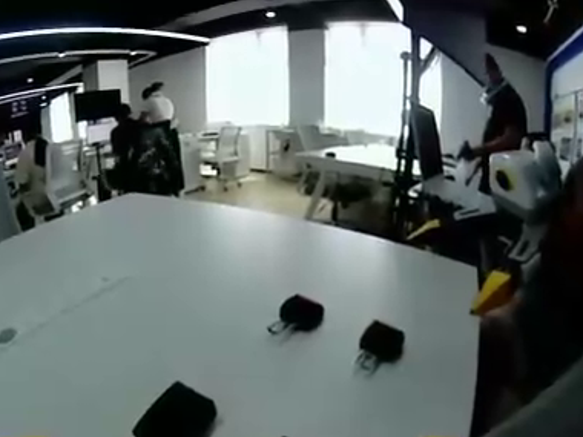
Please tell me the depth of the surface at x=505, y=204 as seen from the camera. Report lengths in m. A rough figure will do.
0.3
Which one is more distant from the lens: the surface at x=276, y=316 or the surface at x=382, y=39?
surface at x=382, y=39
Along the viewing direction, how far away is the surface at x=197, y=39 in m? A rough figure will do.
4.7
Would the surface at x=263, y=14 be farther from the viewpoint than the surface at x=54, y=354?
Yes.
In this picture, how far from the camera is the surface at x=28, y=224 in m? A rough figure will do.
2.1
